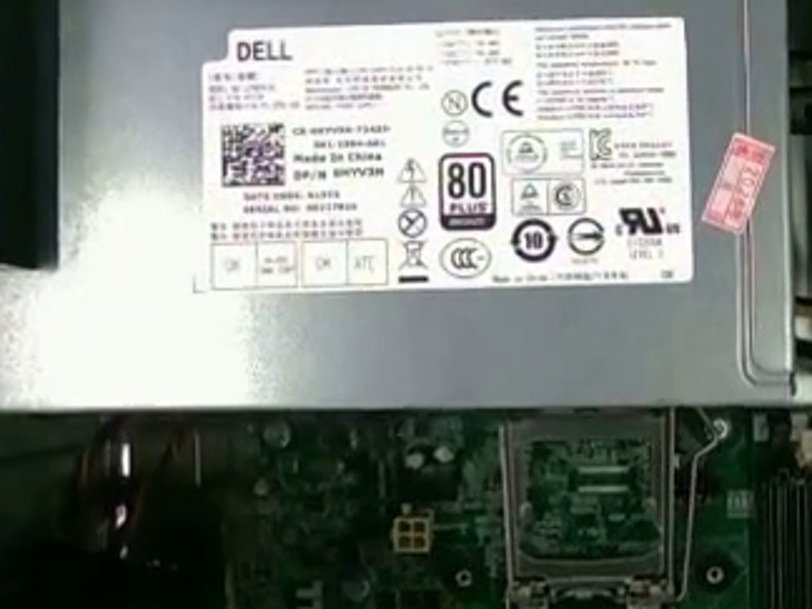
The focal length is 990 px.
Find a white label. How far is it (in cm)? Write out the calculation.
Location: (454, 154)
Opposite edges: (205, 162), (688, 150)
Size in the image = √((688 - 205)² + (162 - 150)²) = 483 px
Real size ≈ 7.7 cm
Depth = focal length · real size / size in the image = 990 · 7.7 / 483 = 15.8 cm
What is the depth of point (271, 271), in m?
0.158
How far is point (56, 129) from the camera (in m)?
0.158
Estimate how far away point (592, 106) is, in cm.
15.8
